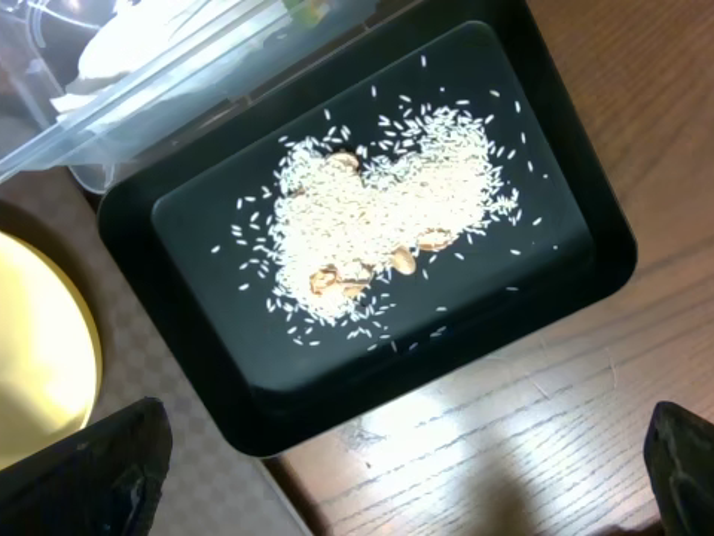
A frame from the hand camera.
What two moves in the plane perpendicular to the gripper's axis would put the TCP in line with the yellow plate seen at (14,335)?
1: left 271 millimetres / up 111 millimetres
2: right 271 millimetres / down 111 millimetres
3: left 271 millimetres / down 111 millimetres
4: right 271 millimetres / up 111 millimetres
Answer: 3: left 271 millimetres / down 111 millimetres
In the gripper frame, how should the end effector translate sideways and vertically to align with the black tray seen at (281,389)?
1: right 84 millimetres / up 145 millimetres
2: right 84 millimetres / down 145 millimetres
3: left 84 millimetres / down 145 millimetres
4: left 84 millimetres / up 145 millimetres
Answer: 3: left 84 millimetres / down 145 millimetres
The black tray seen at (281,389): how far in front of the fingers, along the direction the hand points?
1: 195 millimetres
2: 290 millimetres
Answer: 1: 195 millimetres
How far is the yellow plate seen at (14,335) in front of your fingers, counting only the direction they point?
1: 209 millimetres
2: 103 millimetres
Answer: 1: 209 millimetres
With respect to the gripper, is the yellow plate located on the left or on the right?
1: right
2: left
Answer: 2: left
